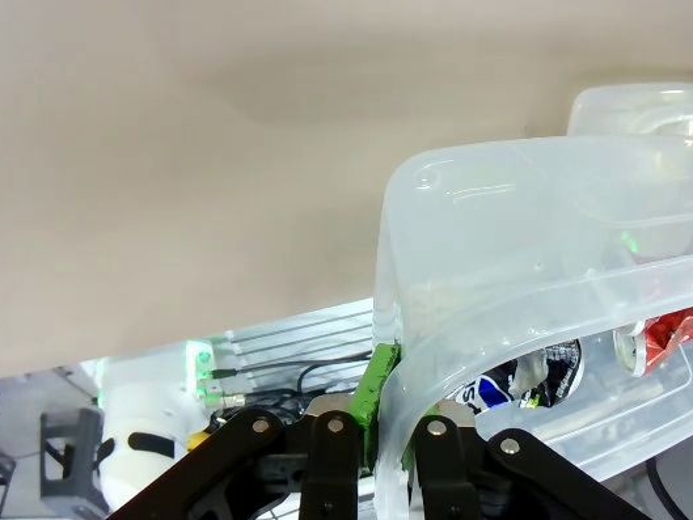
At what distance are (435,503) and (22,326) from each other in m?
0.468

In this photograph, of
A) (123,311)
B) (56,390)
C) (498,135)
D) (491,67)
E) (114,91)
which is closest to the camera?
(114,91)

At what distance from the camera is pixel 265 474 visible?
10.5cm

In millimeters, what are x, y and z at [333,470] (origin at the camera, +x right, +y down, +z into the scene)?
(-3, 45, 94)

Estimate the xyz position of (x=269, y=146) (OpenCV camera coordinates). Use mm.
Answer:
(-57, -84, 341)

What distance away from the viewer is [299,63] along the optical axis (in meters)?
0.306

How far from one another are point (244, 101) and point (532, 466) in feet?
0.967

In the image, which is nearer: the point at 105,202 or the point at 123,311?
the point at 105,202

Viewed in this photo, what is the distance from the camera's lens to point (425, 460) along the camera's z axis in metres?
0.097

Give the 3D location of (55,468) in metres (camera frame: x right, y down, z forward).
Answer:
(-1.315, 0.928, 1.709)

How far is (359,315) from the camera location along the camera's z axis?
0.689m

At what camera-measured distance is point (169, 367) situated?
579mm

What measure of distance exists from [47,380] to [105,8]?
1.990m

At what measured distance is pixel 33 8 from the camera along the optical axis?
9.29 inches

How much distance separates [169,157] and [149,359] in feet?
1.124

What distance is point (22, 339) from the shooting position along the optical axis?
0.411 metres

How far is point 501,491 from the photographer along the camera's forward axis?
0.097m

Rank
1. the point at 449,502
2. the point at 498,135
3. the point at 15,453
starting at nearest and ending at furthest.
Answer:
the point at 449,502 → the point at 498,135 → the point at 15,453

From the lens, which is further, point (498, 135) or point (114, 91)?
point (498, 135)

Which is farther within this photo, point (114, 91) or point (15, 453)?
point (15, 453)

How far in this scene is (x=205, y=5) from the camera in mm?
268

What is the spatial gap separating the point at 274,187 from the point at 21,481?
293.2 centimetres

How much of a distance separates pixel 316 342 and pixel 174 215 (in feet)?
1.280
